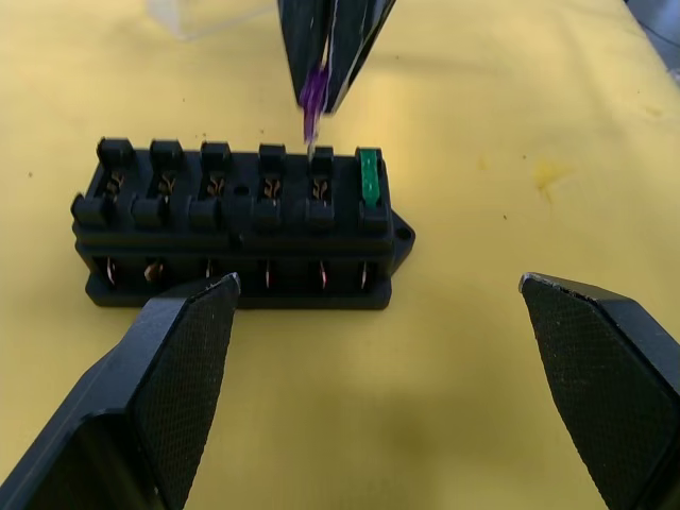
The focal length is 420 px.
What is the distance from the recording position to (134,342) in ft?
0.213

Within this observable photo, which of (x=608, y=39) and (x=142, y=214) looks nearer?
(x=142, y=214)

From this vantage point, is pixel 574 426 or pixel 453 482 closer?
pixel 574 426

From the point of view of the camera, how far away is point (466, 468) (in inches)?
4.24

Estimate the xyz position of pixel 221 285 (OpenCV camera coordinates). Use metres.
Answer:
(-0.026, 0.007, 0.093)

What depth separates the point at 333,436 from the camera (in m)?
0.115

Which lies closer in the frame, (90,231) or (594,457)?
(594,457)

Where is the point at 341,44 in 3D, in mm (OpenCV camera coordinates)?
(0, -49, 97)

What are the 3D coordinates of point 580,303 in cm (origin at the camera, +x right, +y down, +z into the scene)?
(4.5, 0.9, 7.8)

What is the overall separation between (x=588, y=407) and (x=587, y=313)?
17 mm

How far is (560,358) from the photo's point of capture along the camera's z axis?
3.33 inches

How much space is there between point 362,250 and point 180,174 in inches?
2.52

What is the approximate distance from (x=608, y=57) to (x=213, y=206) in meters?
0.247

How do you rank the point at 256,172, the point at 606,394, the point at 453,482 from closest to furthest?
the point at 606,394
the point at 453,482
the point at 256,172

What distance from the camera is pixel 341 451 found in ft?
0.371

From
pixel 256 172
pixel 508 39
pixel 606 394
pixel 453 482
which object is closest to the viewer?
pixel 606 394

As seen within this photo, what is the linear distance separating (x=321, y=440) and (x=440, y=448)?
0.032 meters

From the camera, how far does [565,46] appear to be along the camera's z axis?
0.244m

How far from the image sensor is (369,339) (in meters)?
0.133

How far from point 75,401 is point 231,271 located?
0.239ft

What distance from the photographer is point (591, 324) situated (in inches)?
2.93

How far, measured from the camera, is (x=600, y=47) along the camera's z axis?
0.245 m
